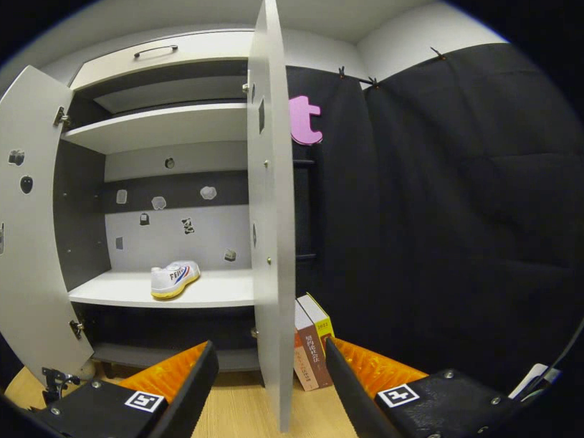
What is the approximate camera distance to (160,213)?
0.825 ft

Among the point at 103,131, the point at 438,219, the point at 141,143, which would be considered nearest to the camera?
the point at 103,131

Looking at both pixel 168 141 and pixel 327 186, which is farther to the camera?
pixel 327 186

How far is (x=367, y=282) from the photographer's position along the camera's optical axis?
0.830 meters

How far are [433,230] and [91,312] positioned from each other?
3.091 feet

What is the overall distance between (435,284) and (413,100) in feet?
2.762

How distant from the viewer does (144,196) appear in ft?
0.804

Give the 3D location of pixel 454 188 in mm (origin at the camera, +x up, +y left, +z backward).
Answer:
(134, -577, -650)

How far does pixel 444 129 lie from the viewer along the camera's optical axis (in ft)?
2.125

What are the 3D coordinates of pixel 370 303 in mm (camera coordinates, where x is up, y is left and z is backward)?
(-381, -328, -834)

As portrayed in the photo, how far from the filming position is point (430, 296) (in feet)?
2.259

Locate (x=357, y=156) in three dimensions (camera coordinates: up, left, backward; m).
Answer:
(0.283, -0.266, -0.856)

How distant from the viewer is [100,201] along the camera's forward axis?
0.717 ft

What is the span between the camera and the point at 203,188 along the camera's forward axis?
0.266 m

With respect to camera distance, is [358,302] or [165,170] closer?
[165,170]

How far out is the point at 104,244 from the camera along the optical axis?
22.2cm

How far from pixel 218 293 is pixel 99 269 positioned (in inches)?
7.00

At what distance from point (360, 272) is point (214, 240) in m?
0.677

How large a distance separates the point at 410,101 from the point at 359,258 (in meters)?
0.796

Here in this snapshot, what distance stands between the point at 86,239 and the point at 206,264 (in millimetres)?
160

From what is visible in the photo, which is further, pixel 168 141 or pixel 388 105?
pixel 388 105

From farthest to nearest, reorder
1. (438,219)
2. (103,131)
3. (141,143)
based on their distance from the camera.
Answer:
(438,219) > (141,143) > (103,131)

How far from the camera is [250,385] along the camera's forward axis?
194 mm
